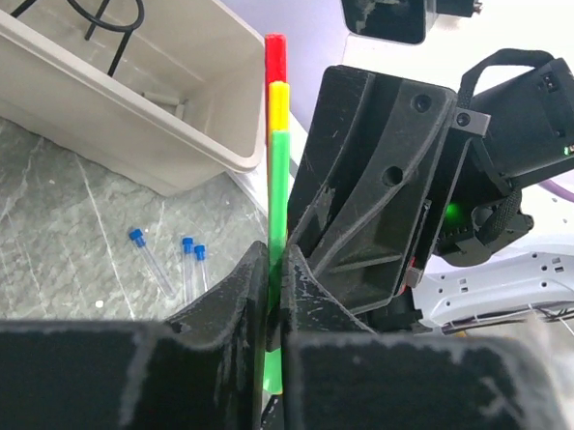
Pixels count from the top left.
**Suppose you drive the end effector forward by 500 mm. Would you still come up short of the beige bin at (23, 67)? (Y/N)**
N

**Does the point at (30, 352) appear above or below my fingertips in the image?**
below

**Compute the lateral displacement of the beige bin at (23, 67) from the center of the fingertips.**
21.1 cm left

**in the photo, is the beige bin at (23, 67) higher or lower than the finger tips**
higher

